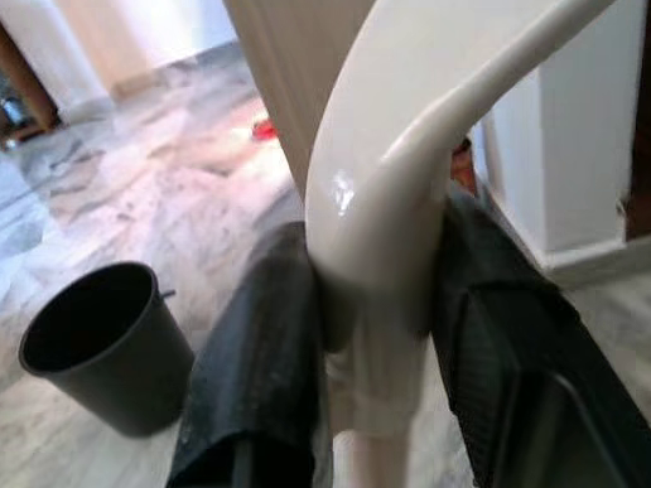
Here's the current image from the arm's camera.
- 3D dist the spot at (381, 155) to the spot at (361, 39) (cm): 2.0
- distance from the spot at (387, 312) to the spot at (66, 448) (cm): 122.5
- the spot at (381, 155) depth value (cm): 6.1
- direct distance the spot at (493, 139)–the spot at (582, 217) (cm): 21.3
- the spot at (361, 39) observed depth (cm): 7.0
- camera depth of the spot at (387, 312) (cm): 7.8
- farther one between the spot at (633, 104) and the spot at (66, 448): spot at (66, 448)
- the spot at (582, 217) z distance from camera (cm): 90.6
